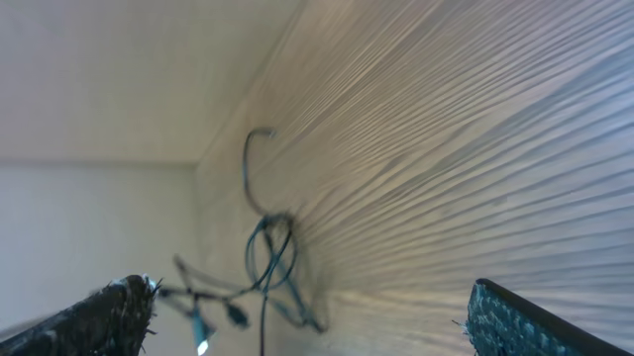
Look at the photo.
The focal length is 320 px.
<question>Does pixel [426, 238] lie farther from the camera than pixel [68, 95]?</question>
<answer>no</answer>
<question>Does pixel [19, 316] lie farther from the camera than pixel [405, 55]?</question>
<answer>yes</answer>
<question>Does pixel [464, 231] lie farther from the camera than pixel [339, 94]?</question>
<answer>no</answer>
